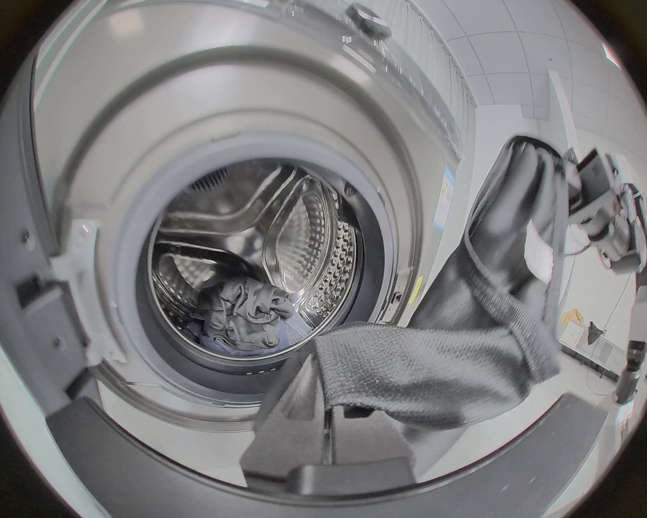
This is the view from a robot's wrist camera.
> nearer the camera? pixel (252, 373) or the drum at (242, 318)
pixel (252, 373)
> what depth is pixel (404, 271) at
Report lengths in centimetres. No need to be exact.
approximately 28 centimeters
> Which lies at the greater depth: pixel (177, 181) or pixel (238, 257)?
pixel (238, 257)
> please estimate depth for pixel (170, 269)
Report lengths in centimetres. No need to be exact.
approximately 33 centimeters
